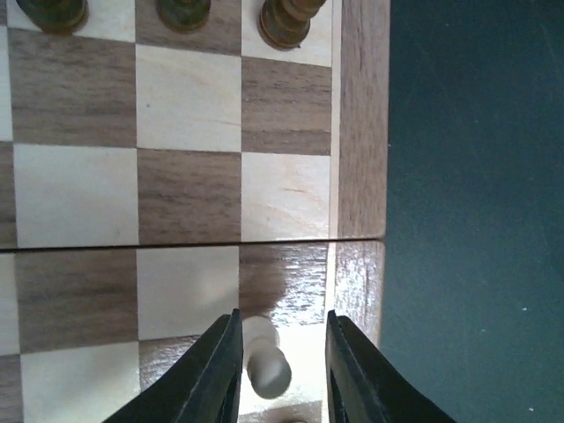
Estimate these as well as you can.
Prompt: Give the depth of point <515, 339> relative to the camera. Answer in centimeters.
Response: 18.7 cm

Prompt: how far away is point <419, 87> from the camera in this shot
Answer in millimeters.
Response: 155 mm

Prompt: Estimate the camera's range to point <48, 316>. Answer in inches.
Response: 3.8 in

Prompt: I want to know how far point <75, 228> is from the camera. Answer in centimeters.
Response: 9.6 cm

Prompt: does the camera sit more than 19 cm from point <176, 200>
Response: no

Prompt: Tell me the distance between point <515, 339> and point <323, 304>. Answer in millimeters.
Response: 136 mm

